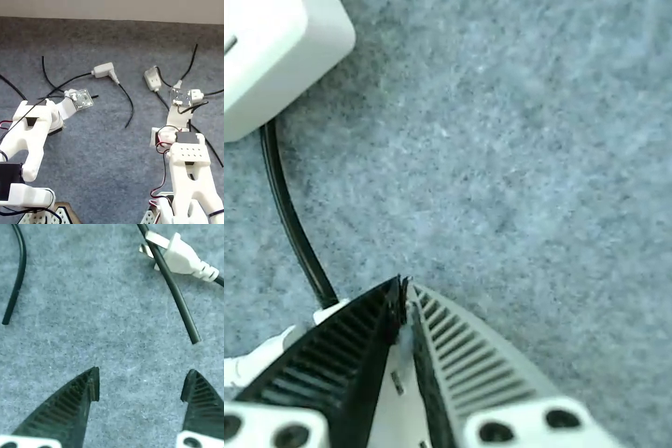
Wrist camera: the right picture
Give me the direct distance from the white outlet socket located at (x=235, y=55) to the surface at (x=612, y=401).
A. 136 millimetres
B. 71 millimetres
A
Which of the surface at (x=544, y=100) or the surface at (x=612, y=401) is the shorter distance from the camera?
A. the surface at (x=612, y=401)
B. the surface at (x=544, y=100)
B
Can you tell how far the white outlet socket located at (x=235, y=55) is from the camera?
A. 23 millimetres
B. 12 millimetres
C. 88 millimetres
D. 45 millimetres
C
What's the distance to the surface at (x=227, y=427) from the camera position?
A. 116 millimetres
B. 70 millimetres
B
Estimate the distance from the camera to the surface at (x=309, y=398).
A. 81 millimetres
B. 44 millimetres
A
